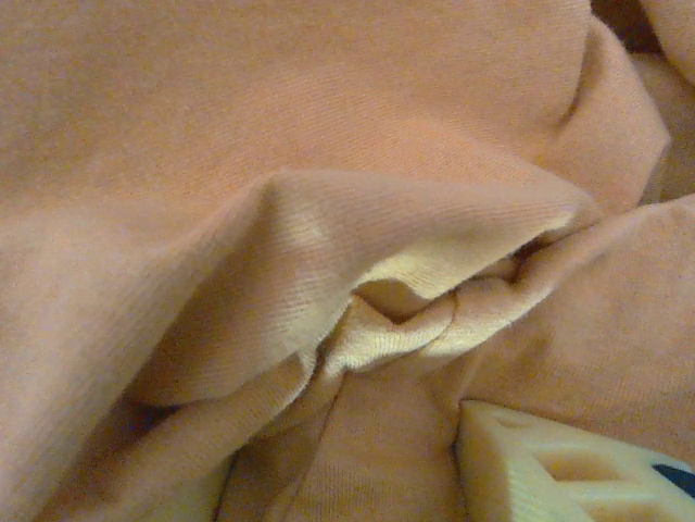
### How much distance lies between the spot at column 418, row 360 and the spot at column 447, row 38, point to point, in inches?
2.6 in

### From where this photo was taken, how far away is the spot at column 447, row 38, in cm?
9.0 cm

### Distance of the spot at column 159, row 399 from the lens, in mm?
72 mm

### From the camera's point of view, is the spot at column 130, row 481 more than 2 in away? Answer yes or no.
Yes

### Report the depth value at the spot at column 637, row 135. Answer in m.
0.087 m

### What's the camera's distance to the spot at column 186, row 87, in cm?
9.0 cm

